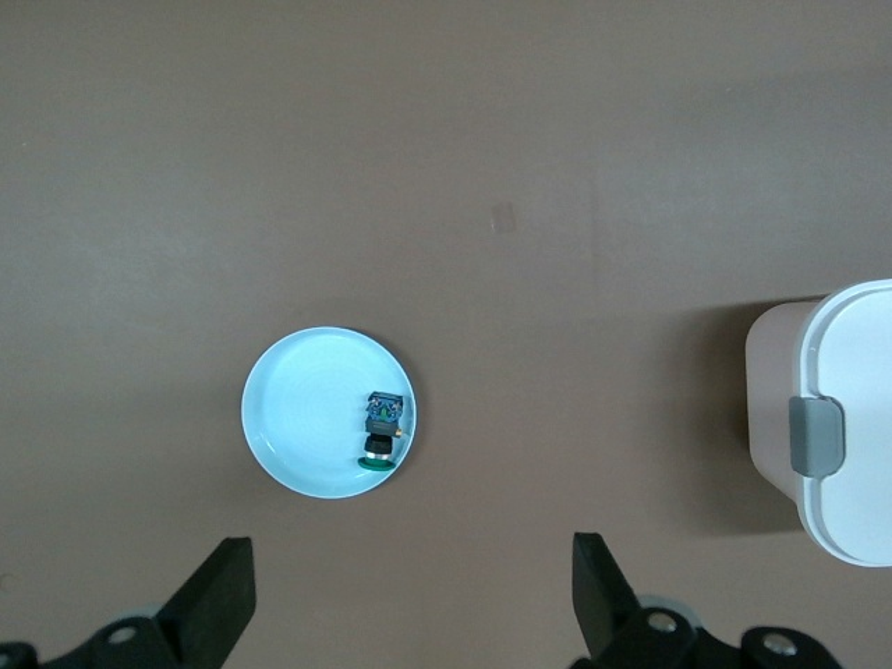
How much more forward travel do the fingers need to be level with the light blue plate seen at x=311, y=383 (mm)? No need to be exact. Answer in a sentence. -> Along where the gripper points, the separation between its tips and the light blue plate seen at x=311, y=383 is 415 millimeters.
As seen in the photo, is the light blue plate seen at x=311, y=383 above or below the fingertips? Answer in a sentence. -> The light blue plate seen at x=311, y=383 appears above the fingertips in the photo.
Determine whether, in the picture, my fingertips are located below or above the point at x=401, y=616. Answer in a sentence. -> The fingertips appear above the point at x=401, y=616 in the picture.
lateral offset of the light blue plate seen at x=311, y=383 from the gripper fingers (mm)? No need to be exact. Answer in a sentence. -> The TCP must translate sideways to align with the light blue plate seen at x=311, y=383, by 140 millimeters to the left.
